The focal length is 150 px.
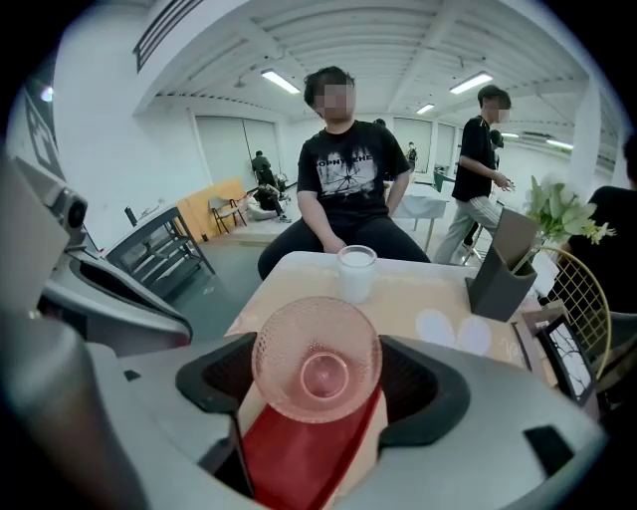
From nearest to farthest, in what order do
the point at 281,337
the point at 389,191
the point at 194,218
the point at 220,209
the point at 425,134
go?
the point at 281,337 < the point at 389,191 < the point at 194,218 < the point at 220,209 < the point at 425,134

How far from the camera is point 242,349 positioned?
0.080 m

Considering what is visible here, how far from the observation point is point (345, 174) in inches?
22.96

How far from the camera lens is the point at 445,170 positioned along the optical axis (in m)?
3.632

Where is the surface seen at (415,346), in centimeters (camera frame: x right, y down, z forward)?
(5.8, 5.3, 7.4)

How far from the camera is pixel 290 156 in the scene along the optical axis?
4.265m

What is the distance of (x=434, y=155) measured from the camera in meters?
3.481

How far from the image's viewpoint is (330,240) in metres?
0.575

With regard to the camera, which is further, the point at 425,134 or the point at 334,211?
the point at 425,134

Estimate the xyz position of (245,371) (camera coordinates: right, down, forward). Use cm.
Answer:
(-4.7, 7.2, 7.7)

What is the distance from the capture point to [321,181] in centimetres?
60.9

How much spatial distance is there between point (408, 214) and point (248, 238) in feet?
7.005

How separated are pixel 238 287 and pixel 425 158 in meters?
5.885

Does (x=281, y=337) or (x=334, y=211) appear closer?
(x=281, y=337)

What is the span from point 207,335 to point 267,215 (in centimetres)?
259.5

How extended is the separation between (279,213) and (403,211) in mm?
2305

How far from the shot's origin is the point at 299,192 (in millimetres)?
642
